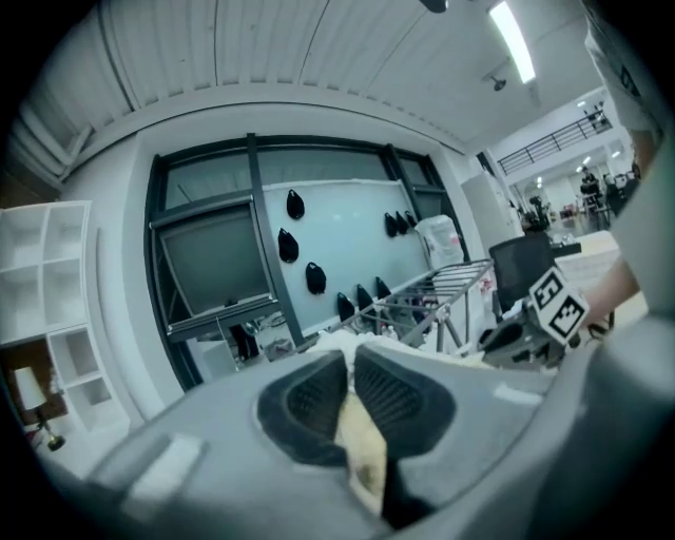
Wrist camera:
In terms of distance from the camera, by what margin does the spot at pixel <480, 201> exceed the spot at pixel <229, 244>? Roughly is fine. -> Just about 0.7 m.
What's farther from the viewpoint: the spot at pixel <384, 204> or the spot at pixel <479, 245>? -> The spot at pixel <479, 245>, I'd say.
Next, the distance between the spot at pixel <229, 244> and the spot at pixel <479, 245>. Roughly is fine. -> Looks like 3.0 m.
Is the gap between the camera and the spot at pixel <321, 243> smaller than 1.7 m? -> Yes.
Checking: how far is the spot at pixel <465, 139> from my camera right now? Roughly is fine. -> 2.2 m or so.
